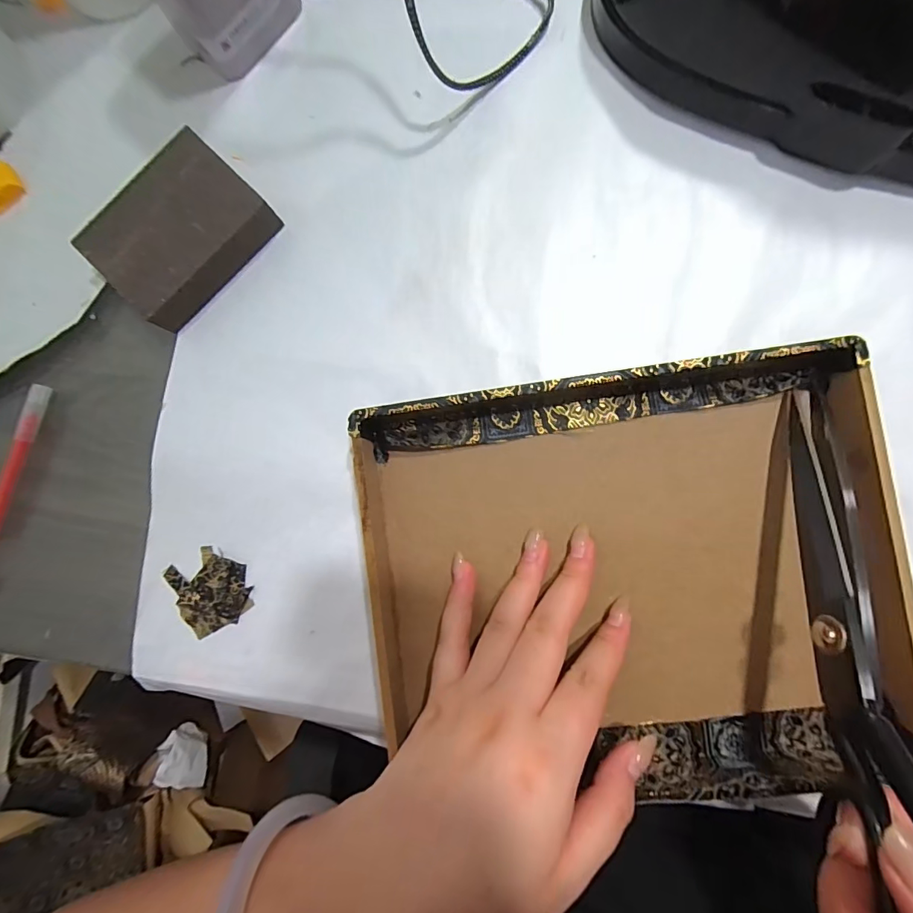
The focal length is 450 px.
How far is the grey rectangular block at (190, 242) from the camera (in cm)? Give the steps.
Opposite edges: (238, 174), (119, 295)
Actual size ≈ 10.1 cm
Size in pixels = √((238 - 119)² + (295 - 174)²) = 170 px
Depth = focal length · actual size / size in pixels = 450 · 10.1 / 170 = 26.7 cm
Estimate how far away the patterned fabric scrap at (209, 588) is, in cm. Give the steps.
Opposite edges: (201, 547), (235, 624)
Actual size ≈ 5.0 cm
Size in pixels = √((235 - 201)² + (624 - 547)²) = 84 px
Depth = focal length · actual size / size in pixels = 450 · 5.0 / 84 = 26.8 cm
